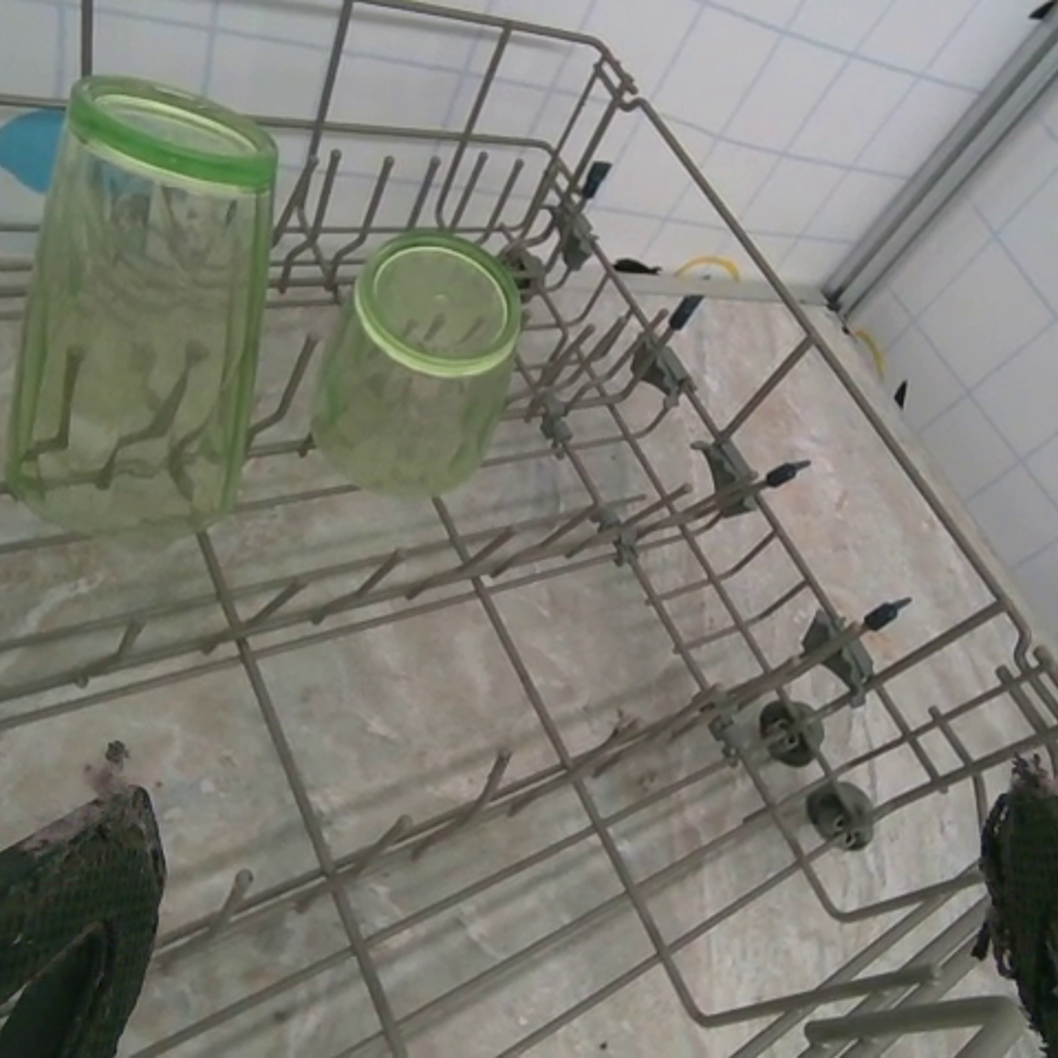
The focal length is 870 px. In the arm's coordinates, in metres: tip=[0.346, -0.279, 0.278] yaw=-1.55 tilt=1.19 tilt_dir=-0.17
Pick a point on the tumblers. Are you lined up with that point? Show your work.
Tumblers: at (139, 309)
Spot straight below the gripper: below the image
Error right in the image ≈ -0.091 m
Error up in the image ≈ 0.188 m
Image right, in the arm's axes = (cos(yaw), sin(yaw)) = (cos(-1.55), sin(-1.55)) = (0.021, -1.000)
Image up, in the arm's axes = (-sin(yaw), cos(yaw)) = (1.000, 0.021)
Move = error right × image right + error up × image up = -0.091 × (0.021, -1.000) + 0.188 × (1.000, 0.021) = (0.186, 0.095) m
New position = tip + move = (0.346, -0.279) + (0.186, 0.095) = (0.532, -0.184) m
Distance to move = √(0.186² + 0.095²) = 0.209 m
Lined up (within 0.02 m)? 0.209 ≥ 0.02, so no
